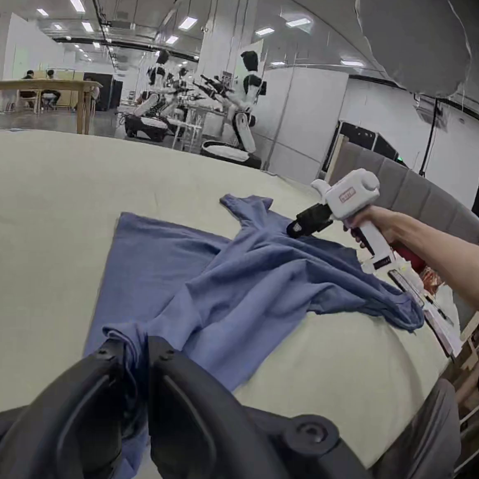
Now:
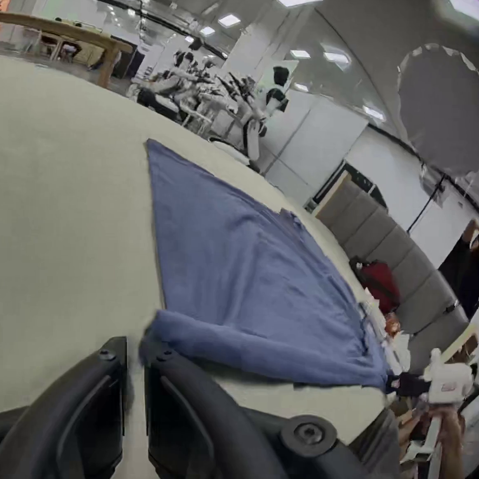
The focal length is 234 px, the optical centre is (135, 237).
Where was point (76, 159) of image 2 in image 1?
[30, 237]
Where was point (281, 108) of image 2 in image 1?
[262, 92]
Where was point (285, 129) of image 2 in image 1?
[274, 111]
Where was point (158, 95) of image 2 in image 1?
[143, 117]
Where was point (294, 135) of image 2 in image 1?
[284, 113]
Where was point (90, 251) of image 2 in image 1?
[32, 334]
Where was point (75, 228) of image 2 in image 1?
[20, 314]
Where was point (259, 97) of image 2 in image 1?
[238, 89]
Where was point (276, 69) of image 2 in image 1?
[244, 55]
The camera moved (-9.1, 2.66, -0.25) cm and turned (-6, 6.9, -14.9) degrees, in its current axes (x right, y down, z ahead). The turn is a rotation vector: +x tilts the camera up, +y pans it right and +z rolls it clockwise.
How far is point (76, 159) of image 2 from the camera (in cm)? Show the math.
Same point in image 1: (30, 237)
Lens distortion: too large to triangulate
Estimated depth ≈ 26.9 cm
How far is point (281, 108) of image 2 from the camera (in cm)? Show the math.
Same point in image 1: (262, 92)
Lens distortion: too large to triangulate
Estimated depth ≈ 203.6 cm
